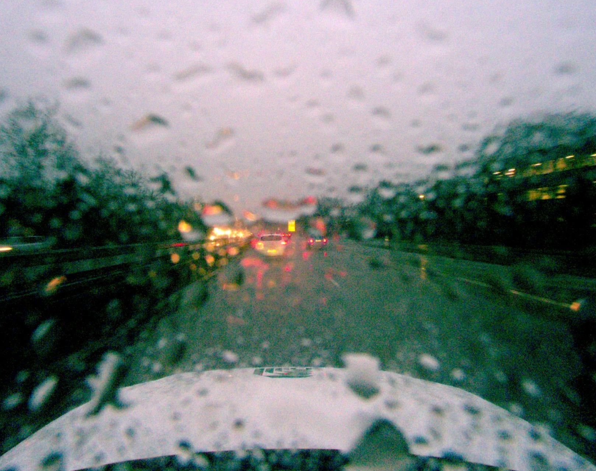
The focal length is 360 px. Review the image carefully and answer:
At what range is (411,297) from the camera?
8.40 m

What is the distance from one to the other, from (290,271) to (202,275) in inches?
295

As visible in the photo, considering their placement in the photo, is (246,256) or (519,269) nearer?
(519,269)

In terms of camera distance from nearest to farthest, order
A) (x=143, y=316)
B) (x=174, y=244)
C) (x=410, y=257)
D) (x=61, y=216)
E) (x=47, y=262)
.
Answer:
(x=47, y=262)
(x=143, y=316)
(x=174, y=244)
(x=410, y=257)
(x=61, y=216)

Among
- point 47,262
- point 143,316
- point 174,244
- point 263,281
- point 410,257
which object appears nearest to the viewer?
point 47,262

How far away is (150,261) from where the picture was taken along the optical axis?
9.84 meters

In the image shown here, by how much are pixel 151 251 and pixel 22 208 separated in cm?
3366

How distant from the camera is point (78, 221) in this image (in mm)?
42767

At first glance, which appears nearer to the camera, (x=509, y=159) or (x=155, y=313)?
(x=155, y=313)

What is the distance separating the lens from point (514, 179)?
30.1 meters

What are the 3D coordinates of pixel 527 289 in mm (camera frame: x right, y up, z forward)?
(5559, -1295, 9076)

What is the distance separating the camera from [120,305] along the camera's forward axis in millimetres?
7082

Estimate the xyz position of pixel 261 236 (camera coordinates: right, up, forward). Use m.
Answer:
(-2.06, -0.08, 19.24)

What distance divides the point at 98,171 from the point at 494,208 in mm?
46647

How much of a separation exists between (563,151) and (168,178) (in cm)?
2846

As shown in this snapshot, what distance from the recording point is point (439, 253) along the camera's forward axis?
72.6 feet

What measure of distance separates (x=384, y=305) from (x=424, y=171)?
65.9 ft

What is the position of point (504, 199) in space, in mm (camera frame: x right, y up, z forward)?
(18390, 3180, 33287)

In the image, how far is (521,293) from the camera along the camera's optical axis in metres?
8.53

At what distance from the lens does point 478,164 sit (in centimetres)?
3401

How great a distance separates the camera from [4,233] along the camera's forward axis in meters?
33.7

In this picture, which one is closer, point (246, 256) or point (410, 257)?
point (246, 256)

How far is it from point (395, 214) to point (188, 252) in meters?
16.8
